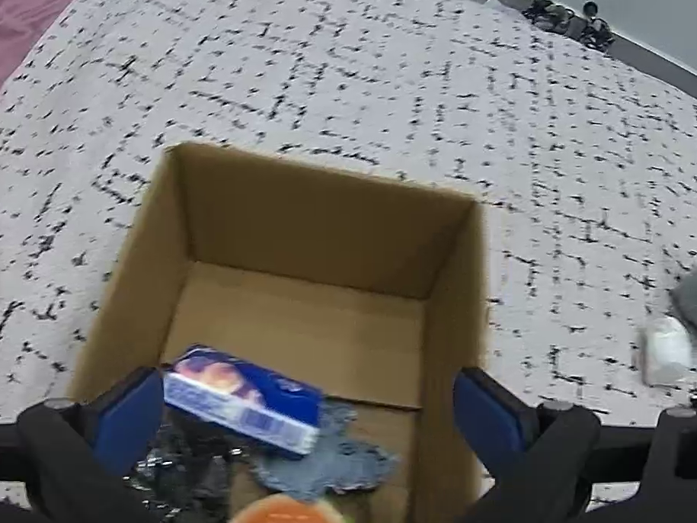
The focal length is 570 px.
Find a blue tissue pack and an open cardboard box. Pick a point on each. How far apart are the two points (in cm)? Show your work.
Blue tissue pack: pixel (241, 399), depth ≈ 23.8 cm
Open cardboard box: pixel (318, 219), depth ≈ 28.8 cm
Difference across the image ≈ 8.6 cm
Depth difference = 28.8 - 23.8 = 5.0 cm
Straight-line distance = √(difference across the image² + depth difference²) = √(8.6² + 5.0²) = 9.9 cm
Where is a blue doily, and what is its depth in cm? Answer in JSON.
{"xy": [334, 455], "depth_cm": 24.6}
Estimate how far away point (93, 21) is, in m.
0.471
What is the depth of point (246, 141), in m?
0.407
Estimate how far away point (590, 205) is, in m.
0.418
